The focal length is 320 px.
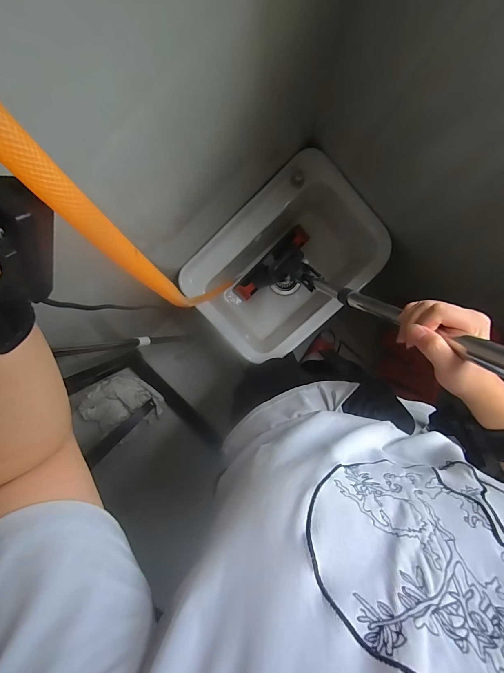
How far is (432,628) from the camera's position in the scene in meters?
0.14

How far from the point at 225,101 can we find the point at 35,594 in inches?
35.42

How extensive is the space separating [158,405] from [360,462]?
3.749 ft

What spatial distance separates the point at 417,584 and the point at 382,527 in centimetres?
3.1

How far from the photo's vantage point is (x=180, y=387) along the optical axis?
1.31 metres

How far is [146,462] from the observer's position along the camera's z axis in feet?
4.13

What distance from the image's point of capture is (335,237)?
1.02 metres

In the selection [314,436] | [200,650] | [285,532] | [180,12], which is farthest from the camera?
[180,12]

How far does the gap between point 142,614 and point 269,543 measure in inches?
3.18

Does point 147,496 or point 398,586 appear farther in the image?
point 147,496

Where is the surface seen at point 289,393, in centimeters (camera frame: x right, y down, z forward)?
(5.0, 7.7, 42.7)

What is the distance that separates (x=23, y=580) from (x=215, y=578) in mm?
99

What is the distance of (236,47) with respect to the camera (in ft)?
2.28

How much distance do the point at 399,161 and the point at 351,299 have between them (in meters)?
0.66

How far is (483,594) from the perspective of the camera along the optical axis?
0.497 ft

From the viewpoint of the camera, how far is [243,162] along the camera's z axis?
855mm

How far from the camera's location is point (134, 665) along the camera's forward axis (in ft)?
0.49

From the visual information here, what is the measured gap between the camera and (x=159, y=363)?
1.30 m

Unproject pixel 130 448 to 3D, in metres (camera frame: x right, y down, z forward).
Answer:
(-0.485, 0.449, 1.265)

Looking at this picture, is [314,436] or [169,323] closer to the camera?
[314,436]

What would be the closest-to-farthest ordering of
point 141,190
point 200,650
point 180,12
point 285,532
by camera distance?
1. point 200,650
2. point 285,532
3. point 180,12
4. point 141,190

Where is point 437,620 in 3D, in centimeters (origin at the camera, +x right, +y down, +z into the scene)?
(8.6, 13.2, 14.2)
